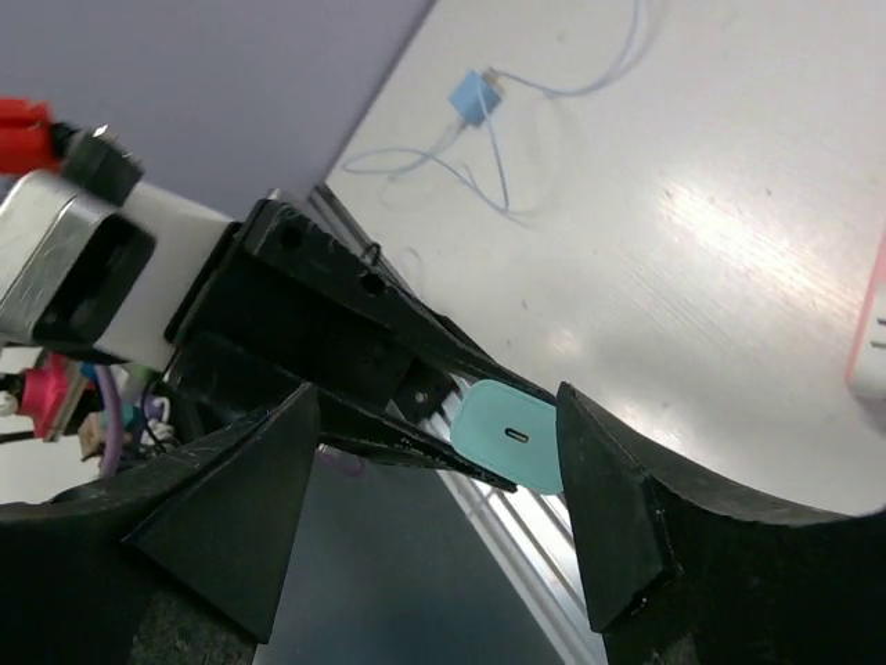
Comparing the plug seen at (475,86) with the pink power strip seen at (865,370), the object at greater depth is the plug.
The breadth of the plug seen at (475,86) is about 4.5 centimeters.
